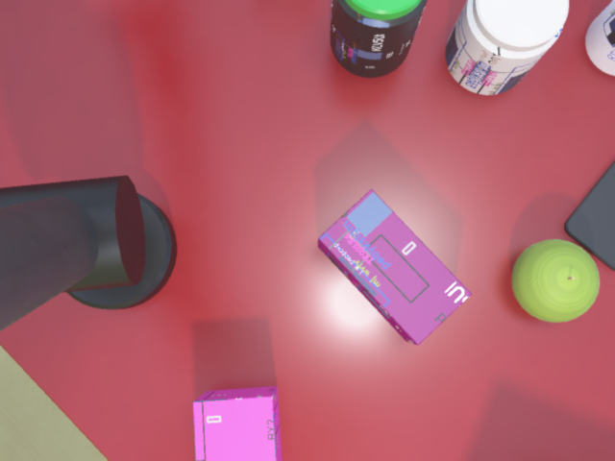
The box at pixel <392, 268> has a depth from the camera of 582 mm.
Along the camera's viewing axis, the spot at pixel <470, 80> is 652 mm out.
The camera is separated from the spot at pixel <423, 26> by 689 mm.
In the real scene, the box at pixel <392, 268> and the spot at pixel <412, 216> are separated by 100 mm, point to point.
The spot at pixel <352, 374> appears at a camera distance of 649 mm.
